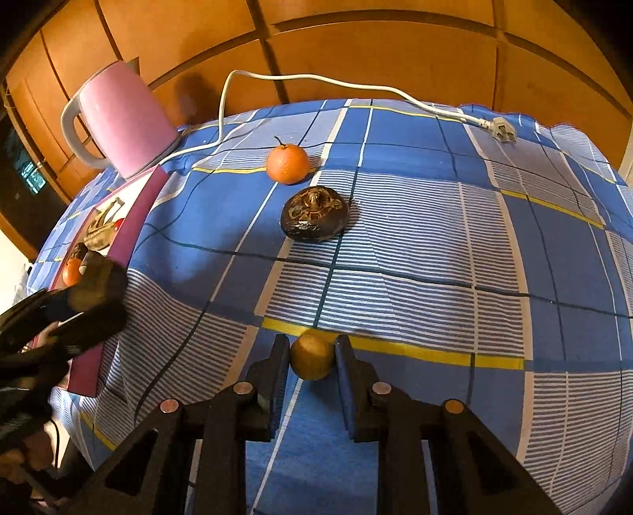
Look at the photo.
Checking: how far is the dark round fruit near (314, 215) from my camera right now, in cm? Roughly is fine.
about 16 cm

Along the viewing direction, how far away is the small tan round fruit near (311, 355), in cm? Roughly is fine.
about 11 cm

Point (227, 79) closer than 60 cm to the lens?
yes

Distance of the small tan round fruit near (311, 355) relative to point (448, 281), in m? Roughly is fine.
about 0.09 m

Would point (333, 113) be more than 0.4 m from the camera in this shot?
no

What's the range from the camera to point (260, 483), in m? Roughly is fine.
about 0.09 m

